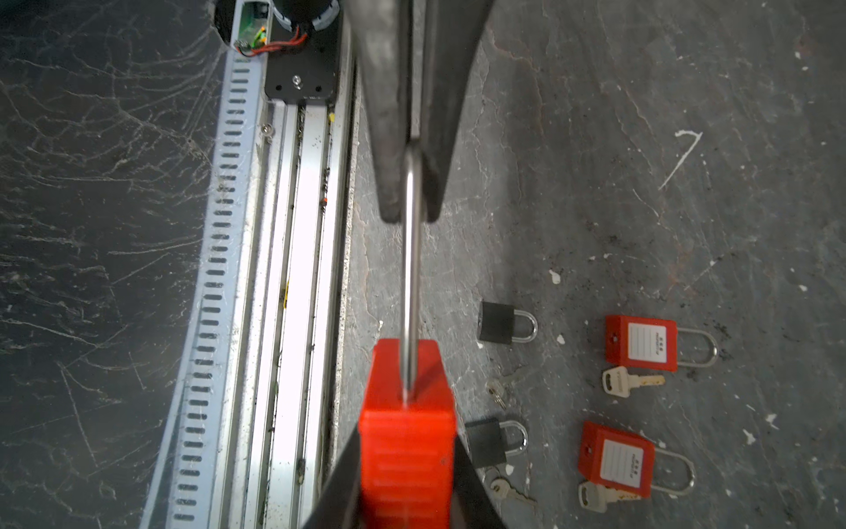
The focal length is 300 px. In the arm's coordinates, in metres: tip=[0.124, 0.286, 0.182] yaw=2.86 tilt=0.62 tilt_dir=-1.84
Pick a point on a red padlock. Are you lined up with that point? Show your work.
Red padlock: pixel (408, 440)
Going straight down, the gripper lands at: (401, 434)
Offset right in the image ≈ 0.002 m
Offset up in the image ≈ 0.010 m (measured parallel to the ground, though from here the point appears below the landing spot)
Image right, in the arm's axes = (cos(yaw), sin(yaw)) = (cos(2.86), sin(2.86)) = (-0.961, 0.278)
Image up, in the arm's axes = (-sin(yaw), cos(yaw)) = (-0.278, -0.961)
Move = offset right * image right + offset up * image up = 0.002 * (-0.961, 0.278) + 0.010 * (-0.278, -0.961) = (-0.005, -0.009) m
New position = tip + move = (0.124, 0.286) + (-0.005, -0.009) = (0.119, 0.277) m
Length of the move = sqrt((-0.005)^2 + (-0.009)^2) = 0.010 m
Lined up (within 0.02 m)? 0.010 < 0.02, so yes
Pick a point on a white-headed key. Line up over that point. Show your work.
White-headed key: pixel (631, 380)
Going straight down, the gripper lands at: (401, 434)
Offset right in the image ≈ 0.198 m
Offset up in the image ≈ -0.020 m (measured parallel to the ground, though from here the point appears above the landing spot)
Image right, in the arm's axes = (cos(yaw), sin(yaw)) = (cos(2.86), sin(2.86)) = (-0.961, 0.278)
Image up, in the arm's axes = (-sin(yaw), cos(yaw)) = (-0.278, -0.961)
Move = offset right * image right + offset up * image up = 0.198 * (-0.961, 0.278) + (-0.020) * (-0.278, -0.961) = (-0.185, 0.074) m
New position = tip + move = (0.124, 0.286) + (-0.185, 0.074) = (-0.061, 0.360) m
Length of the move = sqrt((-0.185)^2 + 0.074^2) = 0.199 m
Lined up before the move (within 0.02 m)? 0.199 >= 0.02, so no
